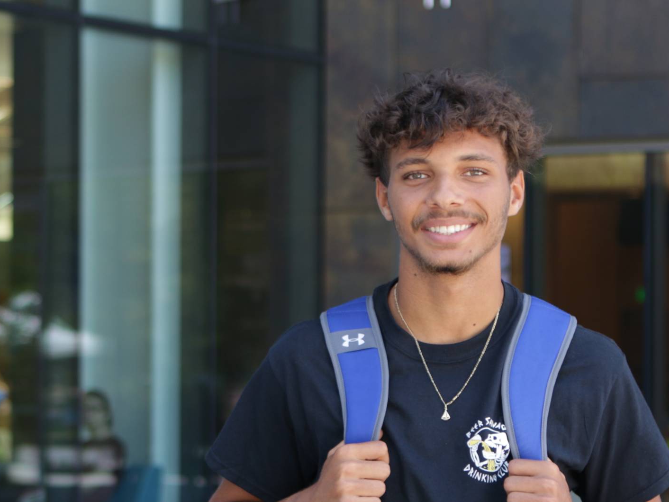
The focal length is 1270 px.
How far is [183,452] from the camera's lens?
765 centimetres

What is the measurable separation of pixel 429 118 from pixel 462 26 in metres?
5.86

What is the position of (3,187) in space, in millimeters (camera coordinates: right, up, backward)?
(-1751, 334, -6758)

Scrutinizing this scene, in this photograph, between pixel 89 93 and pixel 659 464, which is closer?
pixel 659 464

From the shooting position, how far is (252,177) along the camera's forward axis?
26.0ft

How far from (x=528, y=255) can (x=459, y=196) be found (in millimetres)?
5816

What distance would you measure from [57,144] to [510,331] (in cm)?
531

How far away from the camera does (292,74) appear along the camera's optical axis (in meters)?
8.10

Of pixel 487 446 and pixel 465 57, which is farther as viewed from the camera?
pixel 465 57

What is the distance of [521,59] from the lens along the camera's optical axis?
7.60 m

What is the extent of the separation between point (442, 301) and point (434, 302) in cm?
1

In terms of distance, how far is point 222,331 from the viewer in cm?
775

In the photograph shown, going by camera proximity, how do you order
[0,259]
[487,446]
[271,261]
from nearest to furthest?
1. [487,446]
2. [0,259]
3. [271,261]

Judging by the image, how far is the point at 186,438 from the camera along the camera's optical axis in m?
7.66

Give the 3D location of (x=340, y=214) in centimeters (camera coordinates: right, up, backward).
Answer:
(4, 23, -816)

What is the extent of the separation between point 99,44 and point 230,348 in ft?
6.46

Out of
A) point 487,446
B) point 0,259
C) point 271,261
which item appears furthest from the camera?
point 271,261

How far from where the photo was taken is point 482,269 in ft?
6.93

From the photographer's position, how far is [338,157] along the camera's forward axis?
817 centimetres

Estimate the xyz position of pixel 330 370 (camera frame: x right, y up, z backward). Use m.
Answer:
(-0.01, -0.20, -2.10)

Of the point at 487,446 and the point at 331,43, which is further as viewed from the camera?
the point at 331,43

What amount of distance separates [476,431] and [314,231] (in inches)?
246

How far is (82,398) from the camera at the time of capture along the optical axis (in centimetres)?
711
